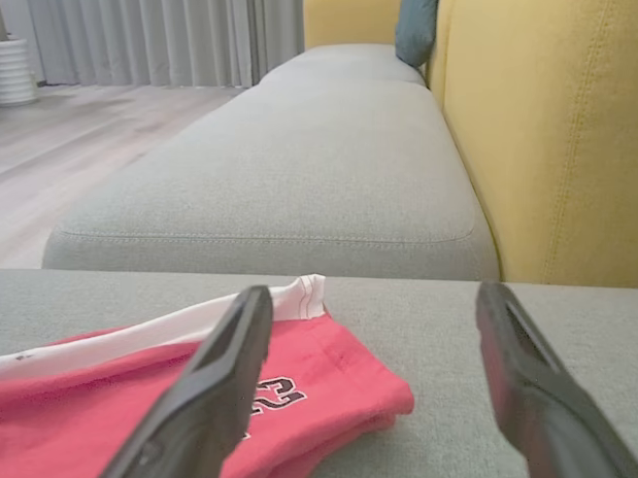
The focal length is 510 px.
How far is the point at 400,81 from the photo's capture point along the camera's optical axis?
148.1 centimetres

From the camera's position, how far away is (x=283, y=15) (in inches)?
137.93

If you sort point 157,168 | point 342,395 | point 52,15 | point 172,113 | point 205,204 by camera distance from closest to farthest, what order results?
point 342,395 → point 205,204 → point 157,168 → point 172,113 → point 52,15

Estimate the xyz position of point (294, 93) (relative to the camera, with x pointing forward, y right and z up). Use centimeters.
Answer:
(123.8, -5.7, 34.7)

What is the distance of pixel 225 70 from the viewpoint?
3687mm

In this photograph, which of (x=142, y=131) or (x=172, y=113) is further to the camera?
(x=172, y=113)

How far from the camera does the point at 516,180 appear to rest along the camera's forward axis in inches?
22.11

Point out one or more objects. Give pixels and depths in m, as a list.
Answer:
- folded garment (333,377): 0.250 m
- grey sofa seat (306,176): 0.675 m

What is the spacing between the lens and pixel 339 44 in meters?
2.523

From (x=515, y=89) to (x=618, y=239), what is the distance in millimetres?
223

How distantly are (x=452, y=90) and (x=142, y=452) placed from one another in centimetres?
122.8

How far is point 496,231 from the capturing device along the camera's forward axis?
0.629m

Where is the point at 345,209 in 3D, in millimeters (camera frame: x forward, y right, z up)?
(606, 32, 35)

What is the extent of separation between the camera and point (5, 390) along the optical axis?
250mm

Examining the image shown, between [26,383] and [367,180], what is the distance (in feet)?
1.579

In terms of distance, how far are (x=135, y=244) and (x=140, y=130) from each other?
2118mm

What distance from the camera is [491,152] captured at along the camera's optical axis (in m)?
0.701

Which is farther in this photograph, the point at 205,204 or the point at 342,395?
the point at 205,204
